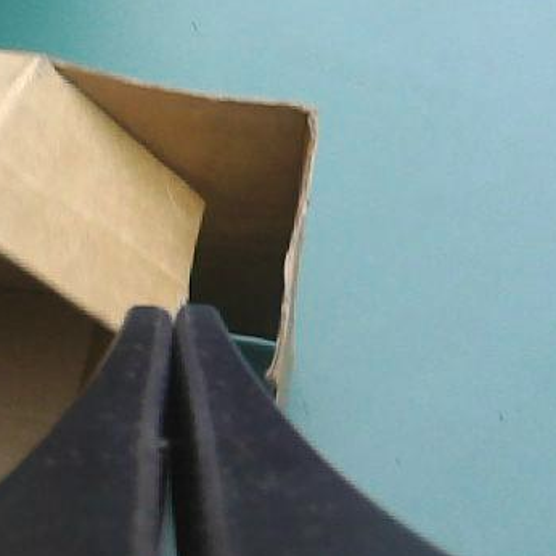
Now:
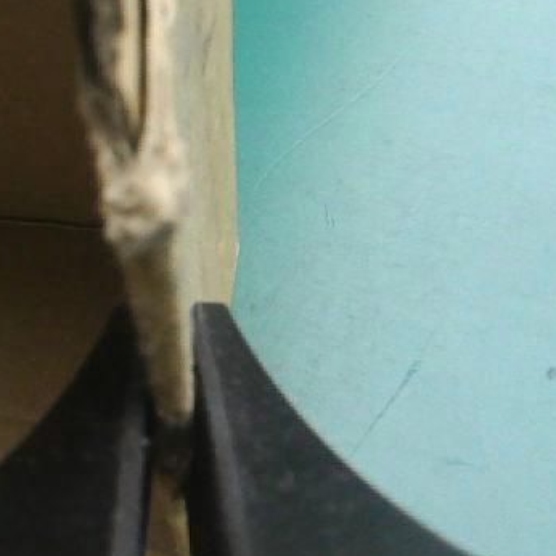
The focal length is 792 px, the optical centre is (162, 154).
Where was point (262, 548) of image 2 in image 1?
on the gripper
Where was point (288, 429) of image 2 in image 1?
on the gripper
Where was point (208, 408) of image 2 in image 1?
on the gripper
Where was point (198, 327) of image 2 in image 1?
on the gripper
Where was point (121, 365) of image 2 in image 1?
on the gripper
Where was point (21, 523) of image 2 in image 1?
on the gripper
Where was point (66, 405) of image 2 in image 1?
on the gripper
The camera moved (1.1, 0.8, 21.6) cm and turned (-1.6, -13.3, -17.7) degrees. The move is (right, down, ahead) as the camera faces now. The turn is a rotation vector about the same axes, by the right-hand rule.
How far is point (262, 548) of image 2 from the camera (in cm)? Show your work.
In image 1: it moves with the camera, so can't triangulate
Depth ≈ 6.2 cm
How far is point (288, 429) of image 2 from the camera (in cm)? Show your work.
In image 1: it moves with the camera, so can't triangulate
Depth ≈ 8.4 cm
